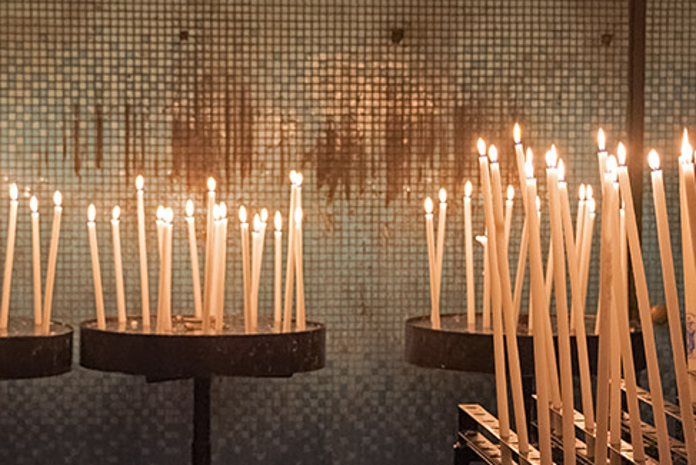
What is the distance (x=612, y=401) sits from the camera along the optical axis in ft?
6.92

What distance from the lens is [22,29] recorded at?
164 inches

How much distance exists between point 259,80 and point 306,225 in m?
0.42

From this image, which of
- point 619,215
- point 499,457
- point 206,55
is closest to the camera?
point 619,215

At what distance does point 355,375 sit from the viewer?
4307 millimetres

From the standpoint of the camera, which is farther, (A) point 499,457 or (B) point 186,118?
(B) point 186,118

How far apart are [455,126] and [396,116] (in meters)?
0.17

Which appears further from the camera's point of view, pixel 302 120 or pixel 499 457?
pixel 302 120

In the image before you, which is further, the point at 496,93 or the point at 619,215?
the point at 496,93

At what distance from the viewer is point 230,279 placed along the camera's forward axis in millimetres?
4291

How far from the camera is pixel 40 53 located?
417 cm

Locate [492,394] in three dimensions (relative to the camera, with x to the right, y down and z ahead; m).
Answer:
(0.41, 0.46, 4.35)

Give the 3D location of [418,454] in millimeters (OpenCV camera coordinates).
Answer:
(197, 624, 4319)

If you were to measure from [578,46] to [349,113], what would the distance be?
2.18 feet

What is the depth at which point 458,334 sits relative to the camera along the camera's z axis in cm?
339

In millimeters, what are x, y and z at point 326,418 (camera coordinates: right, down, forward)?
(-60, 521, 4304)

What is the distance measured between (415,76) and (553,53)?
393 millimetres

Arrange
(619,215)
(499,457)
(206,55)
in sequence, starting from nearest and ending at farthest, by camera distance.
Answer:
(619,215), (499,457), (206,55)

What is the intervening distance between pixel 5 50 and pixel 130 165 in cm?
45

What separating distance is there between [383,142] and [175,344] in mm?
1229

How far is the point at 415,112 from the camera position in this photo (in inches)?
168

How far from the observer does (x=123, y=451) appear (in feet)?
13.9

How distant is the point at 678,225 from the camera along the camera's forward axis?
4.26 m
